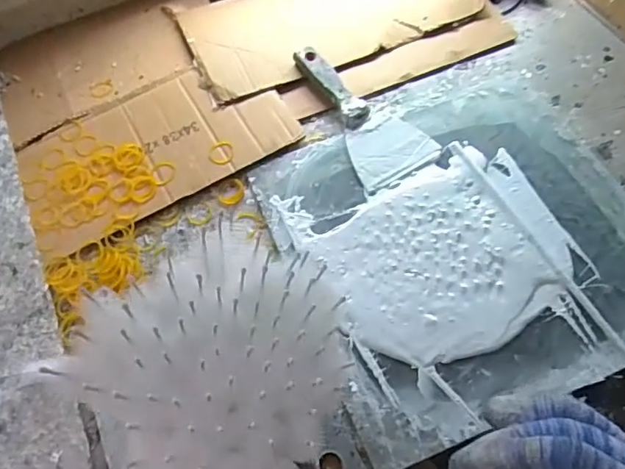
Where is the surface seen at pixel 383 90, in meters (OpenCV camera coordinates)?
(0.085, -0.173, 0.627)

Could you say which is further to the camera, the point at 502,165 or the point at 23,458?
the point at 502,165

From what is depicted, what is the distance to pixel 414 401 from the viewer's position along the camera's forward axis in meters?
0.452

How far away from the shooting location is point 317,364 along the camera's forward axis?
0.274 m

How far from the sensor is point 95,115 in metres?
0.625

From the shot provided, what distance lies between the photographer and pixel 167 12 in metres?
0.695

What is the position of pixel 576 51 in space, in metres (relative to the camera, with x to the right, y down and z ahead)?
(0.316, -0.220, 0.628)

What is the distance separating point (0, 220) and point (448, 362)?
480 millimetres

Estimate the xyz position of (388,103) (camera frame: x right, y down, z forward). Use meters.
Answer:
(0.089, -0.153, 0.612)

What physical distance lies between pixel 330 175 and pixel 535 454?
38.4 cm

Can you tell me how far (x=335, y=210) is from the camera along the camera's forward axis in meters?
0.546

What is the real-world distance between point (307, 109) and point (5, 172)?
349 mm

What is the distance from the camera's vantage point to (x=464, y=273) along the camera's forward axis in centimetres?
50.1

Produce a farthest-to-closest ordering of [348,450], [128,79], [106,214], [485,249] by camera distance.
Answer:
[128,79]
[106,214]
[485,249]
[348,450]

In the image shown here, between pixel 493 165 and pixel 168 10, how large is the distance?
465 mm

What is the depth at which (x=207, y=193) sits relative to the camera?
57.4cm

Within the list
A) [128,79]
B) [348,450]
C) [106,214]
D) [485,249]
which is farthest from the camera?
[128,79]

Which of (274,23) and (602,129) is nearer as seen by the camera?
(602,129)

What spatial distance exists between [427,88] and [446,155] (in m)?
0.103

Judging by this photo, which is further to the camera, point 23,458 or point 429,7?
point 429,7

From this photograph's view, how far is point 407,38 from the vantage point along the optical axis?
0.645m

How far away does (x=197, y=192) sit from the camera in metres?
0.571

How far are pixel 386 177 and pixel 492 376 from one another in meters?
0.225
